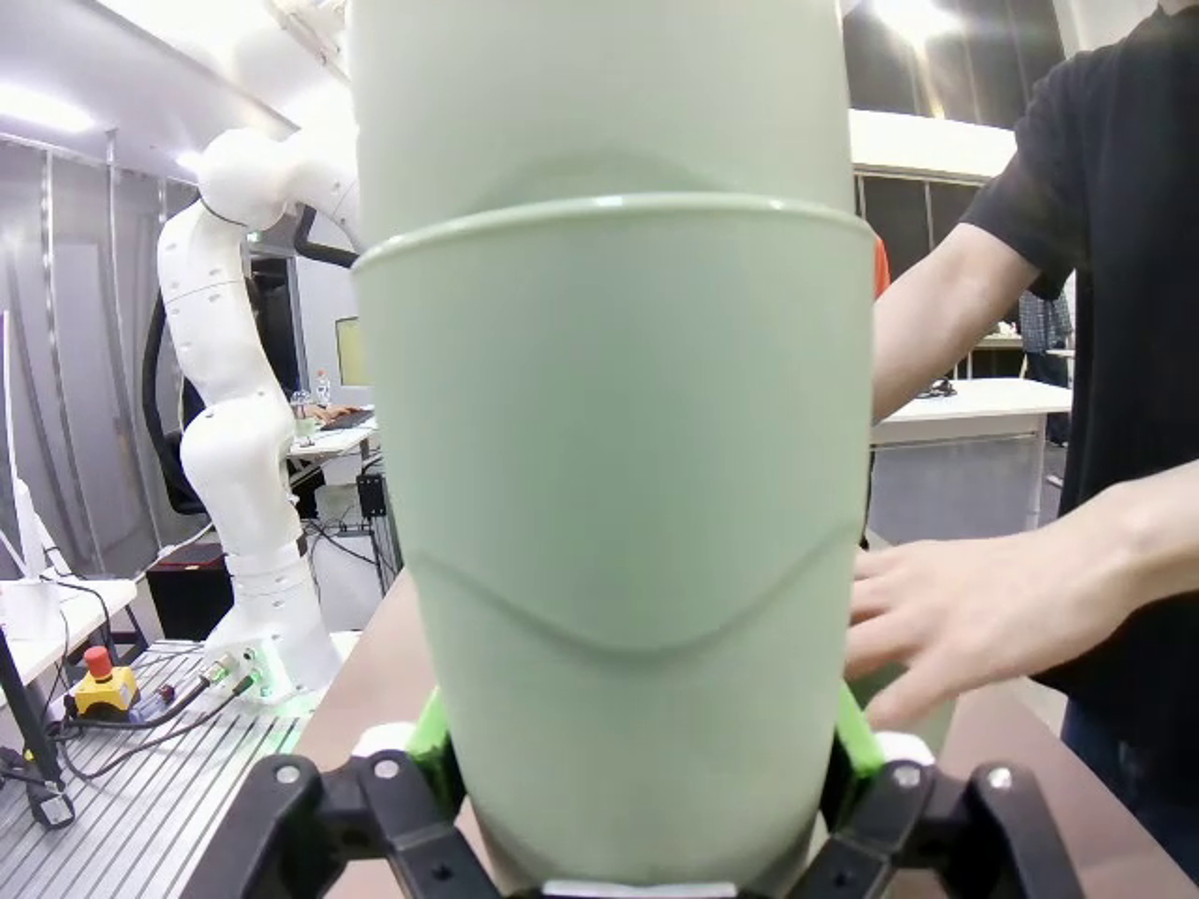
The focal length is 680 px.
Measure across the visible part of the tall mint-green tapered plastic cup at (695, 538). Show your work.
Real size ~ 5.7 cm
Opposite edges: (401, 538), (855, 538)
Size in pixels = 855 - 401 = 454 px
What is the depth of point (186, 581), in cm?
195.5
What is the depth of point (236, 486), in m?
0.864
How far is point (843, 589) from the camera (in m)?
0.084
